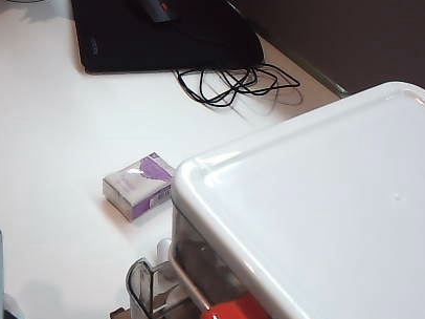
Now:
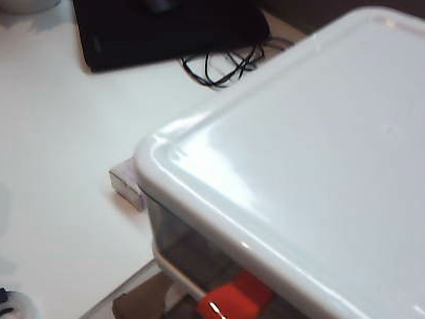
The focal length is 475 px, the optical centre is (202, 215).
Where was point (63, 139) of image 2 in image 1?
[54, 138]
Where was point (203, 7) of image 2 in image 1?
[202, 24]
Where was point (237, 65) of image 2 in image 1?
[230, 86]
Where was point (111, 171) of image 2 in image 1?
[105, 179]
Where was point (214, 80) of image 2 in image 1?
[207, 97]
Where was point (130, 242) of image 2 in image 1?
[118, 252]
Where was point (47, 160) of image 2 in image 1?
[37, 158]
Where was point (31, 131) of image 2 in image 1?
[22, 126]
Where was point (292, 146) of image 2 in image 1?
[335, 209]
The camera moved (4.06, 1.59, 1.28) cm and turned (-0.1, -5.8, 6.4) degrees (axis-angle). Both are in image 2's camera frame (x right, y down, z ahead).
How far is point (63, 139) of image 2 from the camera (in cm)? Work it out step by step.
In image 1: (54, 138)
Lens distortion: small
Corrected for the turn = (54, 138) rotated by (0.1, 5.8, -6.4) degrees = (98, 153)
Parallax in x = 98 - 63 = 35 px
Pixels from centre = 98 - 202 = -104 px
Depth = (focal length · move right - pixels from centre · move ahead) / parallax = (475 · 4.06 - (-104) · 1.28) / 35 = (1928.5 - (-133.12)) / 35 = 2061.62 / 35 = 58.9 cm
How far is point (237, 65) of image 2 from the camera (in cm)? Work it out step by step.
In image 1: (230, 86)
Lens distortion: small
Corrected for the turn = (230, 86) rotated by (0.1, 5.8, -6.4) degrees = (264, 79)
Parallax in x = 264 - 237 = 27 px
Pixels from centre = 264 - 202 = 62 px
Depth = (focal length · move right - pixels from centre · move ahead) / parallax = (475 · 4.06 - 62 · 1.28) / 27 = (1928.5 - 79.36) / 27 = 1849.14 / 27 = 68.5 cm
